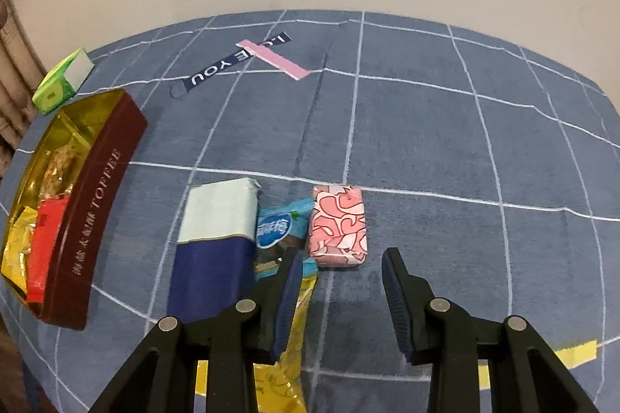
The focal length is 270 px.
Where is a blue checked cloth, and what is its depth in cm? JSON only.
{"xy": [487, 159], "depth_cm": 20.5}
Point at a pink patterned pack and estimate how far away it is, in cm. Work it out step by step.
Location: (338, 223)
Endpoints: (337, 185), (337, 266)
Span in pixels = 266 - 185 = 81 px
True span ≈ 5.0 cm
Distance from the camera = focal length × true span / span in pixels = 270 × 5.0 / 81 = 16.7 cm
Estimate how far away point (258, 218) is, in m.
0.160
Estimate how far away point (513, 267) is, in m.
0.159
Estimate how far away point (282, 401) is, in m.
0.110
